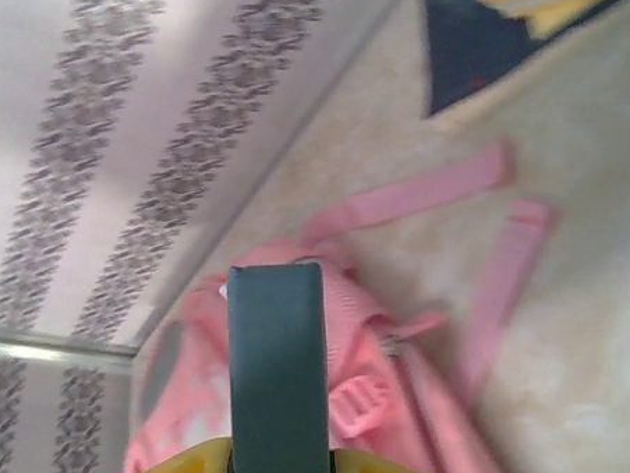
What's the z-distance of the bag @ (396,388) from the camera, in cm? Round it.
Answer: The bag @ (396,388) sits about 31 cm away.
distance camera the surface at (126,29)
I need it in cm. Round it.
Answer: The surface at (126,29) sits about 51 cm away.
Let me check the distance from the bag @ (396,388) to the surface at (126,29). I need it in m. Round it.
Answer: It comes to 0.41 m.
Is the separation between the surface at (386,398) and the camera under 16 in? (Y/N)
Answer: Y
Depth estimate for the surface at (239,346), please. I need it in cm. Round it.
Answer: Somewhere near 8 cm.
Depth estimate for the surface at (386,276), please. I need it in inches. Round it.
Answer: 16 in from the camera.
